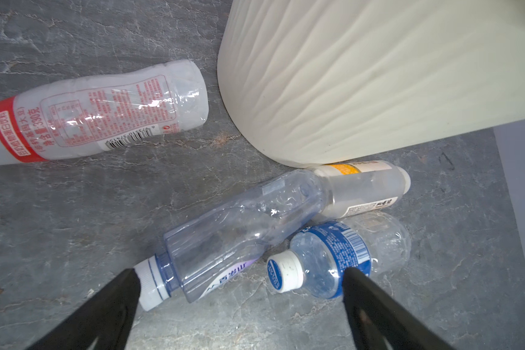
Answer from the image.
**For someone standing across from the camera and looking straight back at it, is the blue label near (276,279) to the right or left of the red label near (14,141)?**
left

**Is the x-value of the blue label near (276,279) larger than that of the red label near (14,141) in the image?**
yes

